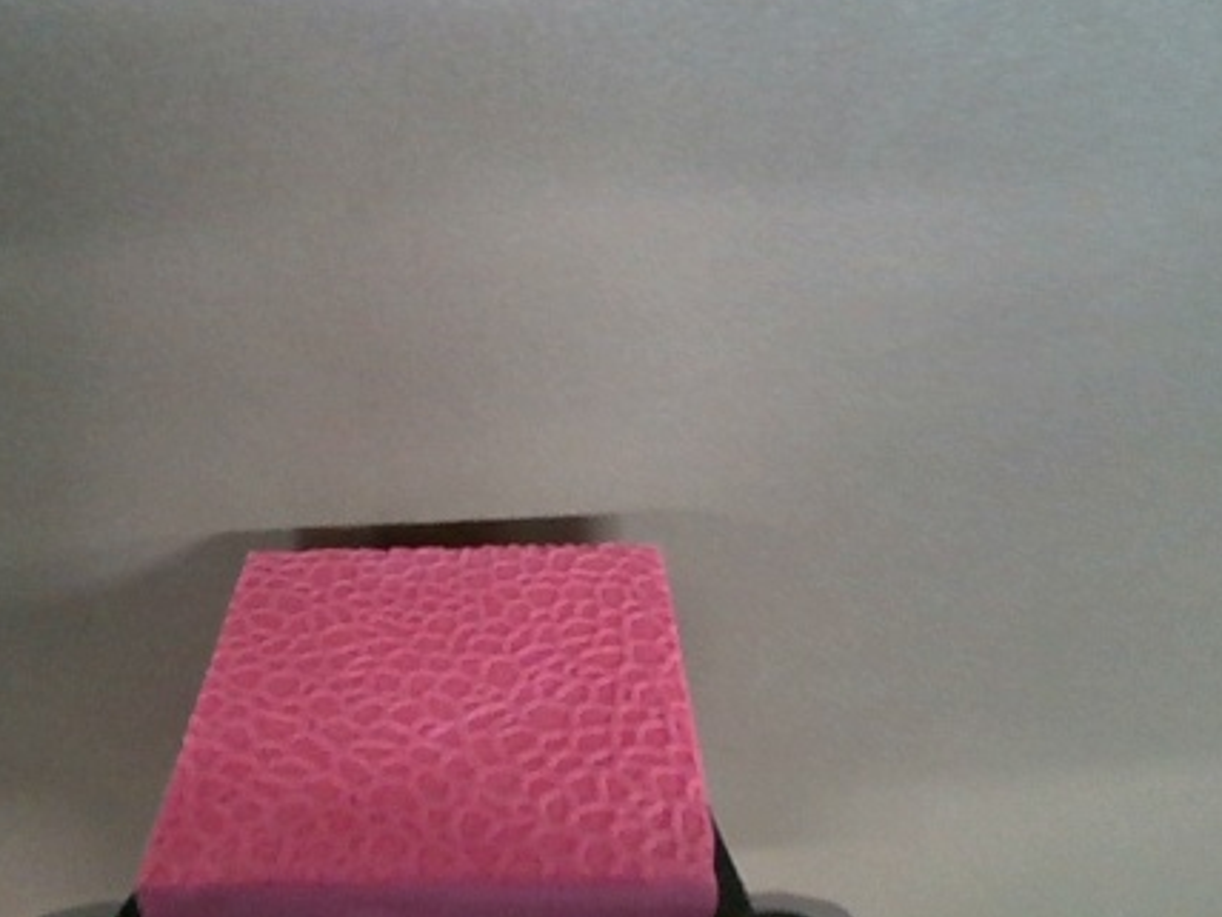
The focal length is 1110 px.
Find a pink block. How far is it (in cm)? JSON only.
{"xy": [426, 875], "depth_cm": 11.2}
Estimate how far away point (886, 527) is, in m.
0.18
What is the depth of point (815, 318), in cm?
16.6
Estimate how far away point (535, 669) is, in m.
0.14
